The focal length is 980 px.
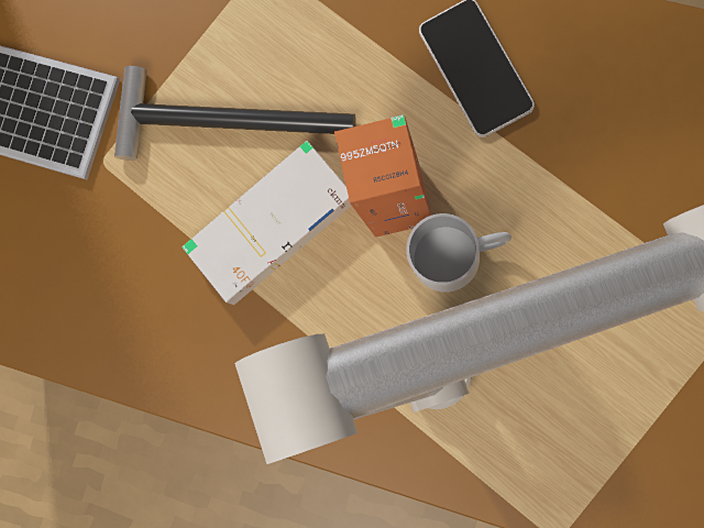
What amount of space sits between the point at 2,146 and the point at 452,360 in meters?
0.798

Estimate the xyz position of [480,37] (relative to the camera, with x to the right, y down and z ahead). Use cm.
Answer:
(14.8, -26.2, 113.5)

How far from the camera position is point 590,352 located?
3.555ft

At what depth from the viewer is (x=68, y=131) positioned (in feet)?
3.876

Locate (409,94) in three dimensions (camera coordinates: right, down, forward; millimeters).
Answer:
(68, -199, 1147)

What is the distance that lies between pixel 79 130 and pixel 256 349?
34.3 cm

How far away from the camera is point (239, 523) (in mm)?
1878

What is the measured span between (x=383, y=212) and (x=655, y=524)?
1.462 ft

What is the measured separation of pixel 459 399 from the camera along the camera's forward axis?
106.5cm

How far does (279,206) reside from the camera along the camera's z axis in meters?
1.113

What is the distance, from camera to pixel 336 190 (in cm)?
110.6

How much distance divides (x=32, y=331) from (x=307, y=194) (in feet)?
1.234

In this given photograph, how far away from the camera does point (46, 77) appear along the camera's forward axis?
119.5cm

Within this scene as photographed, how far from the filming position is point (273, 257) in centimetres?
110.6

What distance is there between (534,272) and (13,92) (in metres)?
0.664

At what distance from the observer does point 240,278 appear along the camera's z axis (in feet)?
3.637

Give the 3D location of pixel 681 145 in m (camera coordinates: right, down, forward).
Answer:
(0.368, -0.132, 1.098)

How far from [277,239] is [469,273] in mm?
224
